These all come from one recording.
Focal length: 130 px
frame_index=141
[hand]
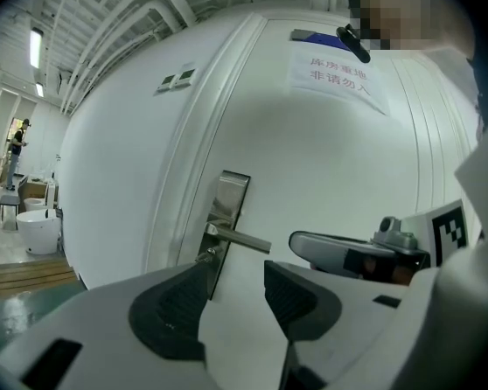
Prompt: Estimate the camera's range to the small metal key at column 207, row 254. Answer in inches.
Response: 11.5 inches.

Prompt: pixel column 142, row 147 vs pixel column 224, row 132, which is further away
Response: Pixel column 142, row 147.

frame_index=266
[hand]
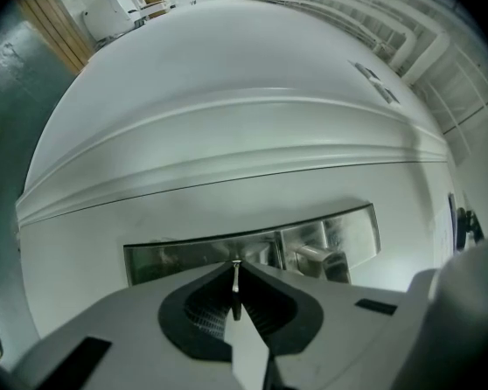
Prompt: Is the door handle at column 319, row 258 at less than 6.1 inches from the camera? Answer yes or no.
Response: Yes.

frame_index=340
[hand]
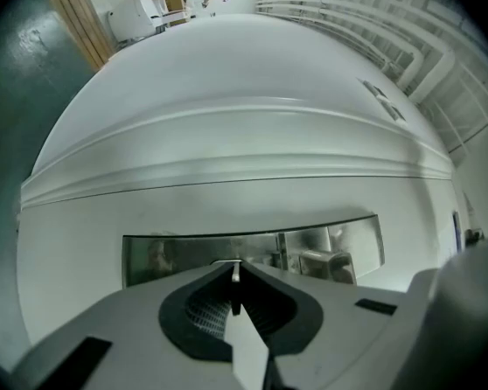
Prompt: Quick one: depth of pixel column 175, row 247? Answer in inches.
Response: 4.6 inches.

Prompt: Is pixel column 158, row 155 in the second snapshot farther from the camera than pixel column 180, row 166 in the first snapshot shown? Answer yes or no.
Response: No.

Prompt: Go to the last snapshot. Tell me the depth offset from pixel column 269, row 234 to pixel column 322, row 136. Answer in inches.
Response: 1.3 inches.

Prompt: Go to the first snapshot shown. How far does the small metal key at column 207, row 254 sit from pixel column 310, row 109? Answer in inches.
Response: 17.6 inches.

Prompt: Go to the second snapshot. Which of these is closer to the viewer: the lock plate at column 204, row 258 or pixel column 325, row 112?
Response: The lock plate at column 204, row 258.

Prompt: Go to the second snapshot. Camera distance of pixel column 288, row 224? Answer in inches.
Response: 5.3 inches.

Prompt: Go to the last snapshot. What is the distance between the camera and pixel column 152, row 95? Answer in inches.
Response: 7.8 inches.

